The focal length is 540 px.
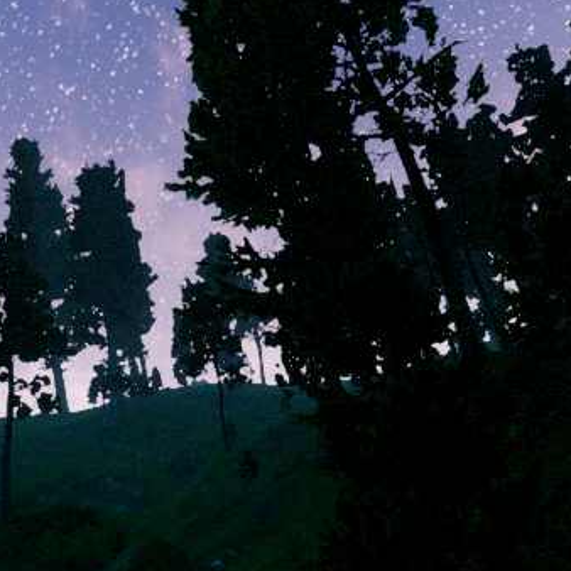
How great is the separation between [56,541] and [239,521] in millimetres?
25267

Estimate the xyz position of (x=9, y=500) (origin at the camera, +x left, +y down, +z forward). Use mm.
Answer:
(31850, 25423, 68645)

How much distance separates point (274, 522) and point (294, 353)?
14027 mm

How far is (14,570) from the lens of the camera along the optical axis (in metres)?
55.7

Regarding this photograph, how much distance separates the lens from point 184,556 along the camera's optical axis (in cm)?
3913

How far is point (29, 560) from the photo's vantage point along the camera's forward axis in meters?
57.4

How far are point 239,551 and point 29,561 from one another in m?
28.3

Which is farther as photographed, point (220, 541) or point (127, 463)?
point (127, 463)

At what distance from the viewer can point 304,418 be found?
1118 cm

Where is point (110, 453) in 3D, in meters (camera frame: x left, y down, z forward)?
(25.08, 24.84, 83.84)

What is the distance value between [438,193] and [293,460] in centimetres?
3756

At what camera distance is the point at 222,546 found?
40.8 metres

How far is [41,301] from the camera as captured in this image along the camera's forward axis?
74648mm

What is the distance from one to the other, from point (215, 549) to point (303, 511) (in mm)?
8254

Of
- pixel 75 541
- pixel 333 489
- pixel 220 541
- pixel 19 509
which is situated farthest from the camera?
pixel 19 509

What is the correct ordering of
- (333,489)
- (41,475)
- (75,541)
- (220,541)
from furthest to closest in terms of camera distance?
(41,475)
(75,541)
(333,489)
(220,541)

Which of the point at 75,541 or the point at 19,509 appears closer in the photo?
the point at 75,541

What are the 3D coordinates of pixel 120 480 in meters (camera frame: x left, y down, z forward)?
(21.27, 25.97, 75.34)

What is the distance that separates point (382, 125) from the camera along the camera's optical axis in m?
50.0

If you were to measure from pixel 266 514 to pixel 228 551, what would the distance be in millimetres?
5929

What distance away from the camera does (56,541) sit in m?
59.7

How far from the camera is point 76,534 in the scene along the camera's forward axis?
2408 inches

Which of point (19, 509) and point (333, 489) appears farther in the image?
point (19, 509)
